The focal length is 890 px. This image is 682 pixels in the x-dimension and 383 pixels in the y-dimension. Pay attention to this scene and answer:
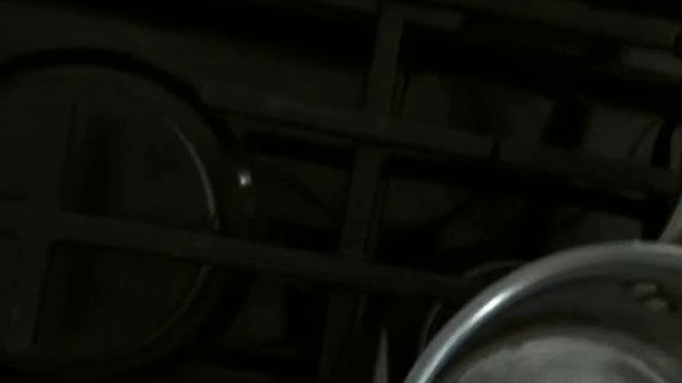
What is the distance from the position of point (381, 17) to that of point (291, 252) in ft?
0.29

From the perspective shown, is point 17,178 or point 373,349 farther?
point 17,178

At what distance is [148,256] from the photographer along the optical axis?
314mm

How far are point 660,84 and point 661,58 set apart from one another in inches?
0.47

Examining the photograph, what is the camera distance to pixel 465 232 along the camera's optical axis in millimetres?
360

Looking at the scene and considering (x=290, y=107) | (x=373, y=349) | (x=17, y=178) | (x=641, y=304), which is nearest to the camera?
(x=373, y=349)

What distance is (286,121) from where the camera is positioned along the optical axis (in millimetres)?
312

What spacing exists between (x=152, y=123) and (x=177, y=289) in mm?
64

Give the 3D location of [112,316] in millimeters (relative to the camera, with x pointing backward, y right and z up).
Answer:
(-344, -84, -47)

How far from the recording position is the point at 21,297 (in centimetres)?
30.5

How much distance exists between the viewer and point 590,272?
0.25 m

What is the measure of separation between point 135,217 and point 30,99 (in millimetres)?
56

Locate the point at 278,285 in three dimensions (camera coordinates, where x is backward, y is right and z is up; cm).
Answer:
(-35.8, -2.4, -3.8)

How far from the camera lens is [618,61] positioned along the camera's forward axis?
350mm

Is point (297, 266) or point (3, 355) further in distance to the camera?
point (3, 355)

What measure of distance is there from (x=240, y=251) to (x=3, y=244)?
0.297 ft

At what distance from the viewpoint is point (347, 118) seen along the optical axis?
0.31 m

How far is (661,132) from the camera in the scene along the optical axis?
1.198 feet

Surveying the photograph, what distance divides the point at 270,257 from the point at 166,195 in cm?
6.3

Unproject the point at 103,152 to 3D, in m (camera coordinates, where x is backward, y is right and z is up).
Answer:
(-0.351, -0.088, 0.014)

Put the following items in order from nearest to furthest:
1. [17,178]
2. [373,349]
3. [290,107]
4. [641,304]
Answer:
[373,349] < [641,304] < [290,107] < [17,178]

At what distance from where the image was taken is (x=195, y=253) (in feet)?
1.01

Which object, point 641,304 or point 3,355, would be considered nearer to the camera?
point 641,304
